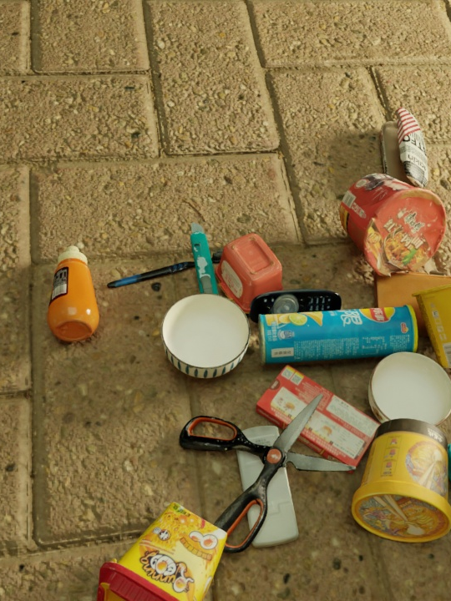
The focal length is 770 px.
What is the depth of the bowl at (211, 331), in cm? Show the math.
Opposite edges: (161, 335), (250, 335)
Actual size across the line of sight ≈ 11.9 cm
Size in pixels = 250 - 161 = 89 px
Distance = focal length · actual size / size in pixels = 770 · 11.9 / 89 = 103.0 cm
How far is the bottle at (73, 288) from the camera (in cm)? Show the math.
Opposite edges: (73, 245), (73, 342)
Actual size across the line of sight ≈ 13.3 cm
Size in pixels = 342 - 245 = 97 px
Distance = focal length · actual size / size in pixels = 770 · 13.3 / 97 = 105.6 cm
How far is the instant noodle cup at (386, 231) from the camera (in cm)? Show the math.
Opposite edges: (340, 223), (445, 223)
Actual size across the line of sight ≈ 15.5 cm
Size in pixels = 445 - 340 = 105 px
Distance = focal length · actual size / size in pixels = 770 · 15.5 / 105 = 113.7 cm
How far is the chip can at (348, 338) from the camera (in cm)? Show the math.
Opposite edges: (260, 340), (418, 330)
Actual size across the line of sight ≈ 21.5 cm
Size in pixels = √((418 - 260)² + (340 - 330)²) = 158 px
Distance = focal length · actual size / size in pixels = 770 · 21.5 / 158 = 104.8 cm
